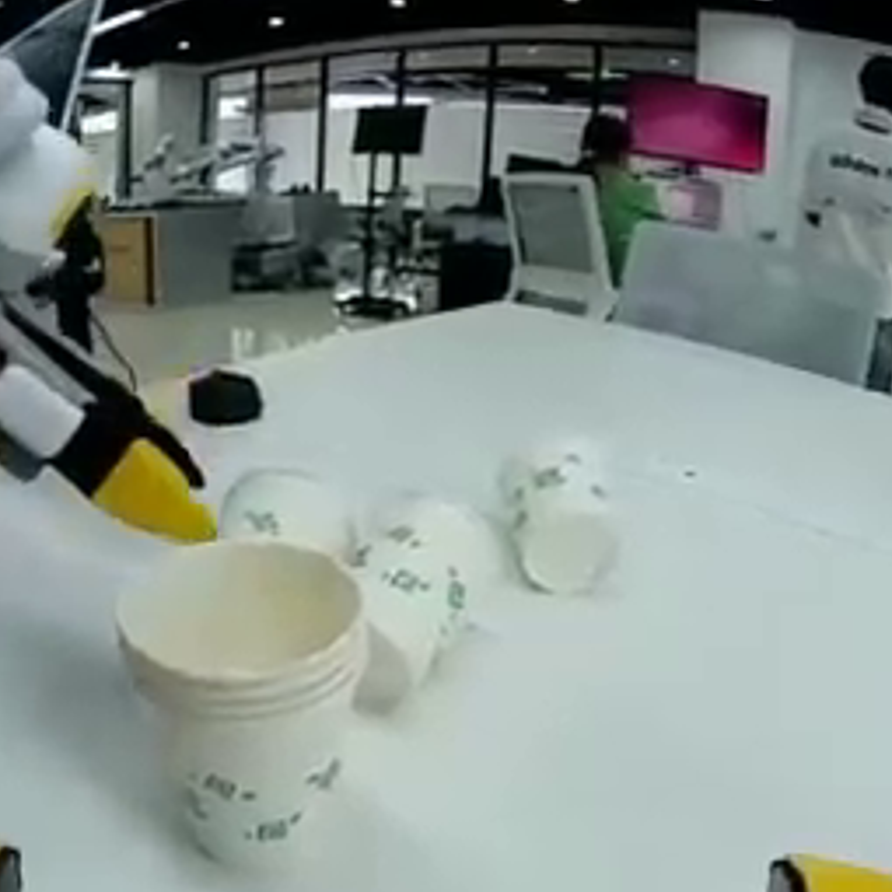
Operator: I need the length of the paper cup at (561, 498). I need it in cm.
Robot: 8.5 centimeters
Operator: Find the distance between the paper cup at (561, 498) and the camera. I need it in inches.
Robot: 15.5 inches
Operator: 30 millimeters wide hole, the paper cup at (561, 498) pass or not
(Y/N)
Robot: N
